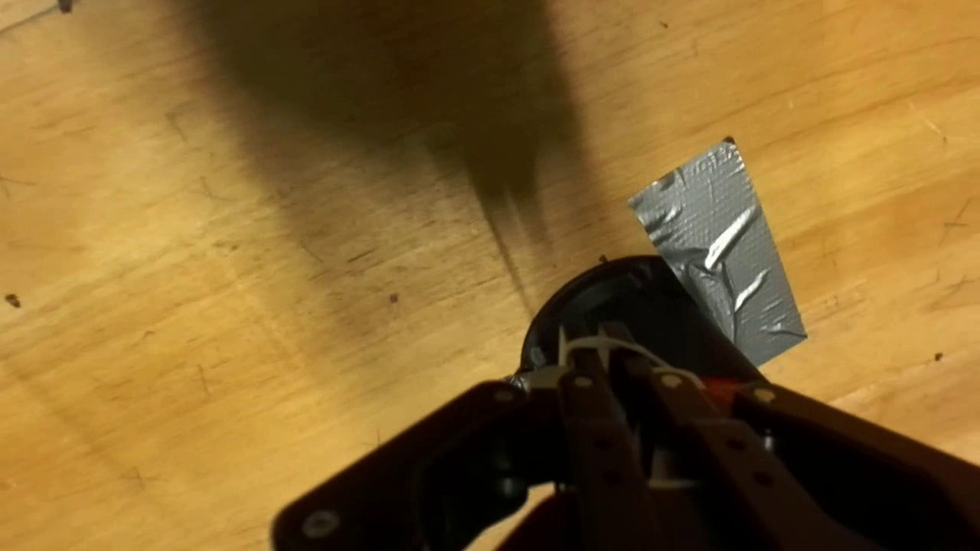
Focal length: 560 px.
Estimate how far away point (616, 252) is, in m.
0.251
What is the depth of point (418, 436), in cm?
10.3
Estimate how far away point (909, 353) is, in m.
0.309
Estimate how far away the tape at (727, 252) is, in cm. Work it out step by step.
Real span ≈ 4.6 cm
Edge pixels: (684, 287), (772, 235)
Apparent span = √((772 − 684)² + (287 − 235)²) = 102 px
Distance = focal length × real span ÷ apparent span = 560 × 4.6 ÷ 102 = 25.3 cm
